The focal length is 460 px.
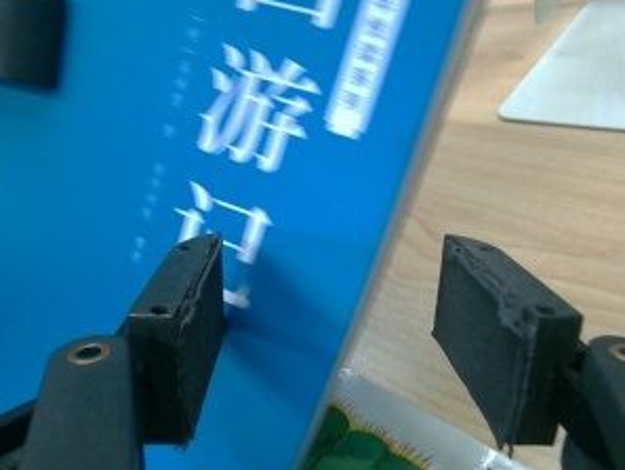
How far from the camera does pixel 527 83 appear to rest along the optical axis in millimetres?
273

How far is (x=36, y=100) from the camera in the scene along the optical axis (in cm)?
12.2

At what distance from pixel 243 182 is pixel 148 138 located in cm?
2.8

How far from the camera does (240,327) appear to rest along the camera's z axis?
0.115m

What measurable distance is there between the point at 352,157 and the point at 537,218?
5.28 inches

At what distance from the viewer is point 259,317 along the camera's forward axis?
114 mm

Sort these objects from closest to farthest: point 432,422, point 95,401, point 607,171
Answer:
point 95,401, point 432,422, point 607,171

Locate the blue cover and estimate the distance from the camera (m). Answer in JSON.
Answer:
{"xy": [59, 197], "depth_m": 0.124}

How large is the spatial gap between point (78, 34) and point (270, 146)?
60mm

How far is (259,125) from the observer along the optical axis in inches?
4.26

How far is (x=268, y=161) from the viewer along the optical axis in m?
0.109

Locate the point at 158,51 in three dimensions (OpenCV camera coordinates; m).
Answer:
(-0.038, -0.045, 0.112)

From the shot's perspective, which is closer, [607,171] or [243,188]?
[243,188]

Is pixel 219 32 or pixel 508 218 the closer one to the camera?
pixel 219 32

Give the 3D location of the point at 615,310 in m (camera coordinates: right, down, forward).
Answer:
(0.105, 0.026, 0.162)

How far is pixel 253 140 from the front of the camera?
10.9 cm

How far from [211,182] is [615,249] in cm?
15.6

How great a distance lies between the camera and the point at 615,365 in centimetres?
6.0
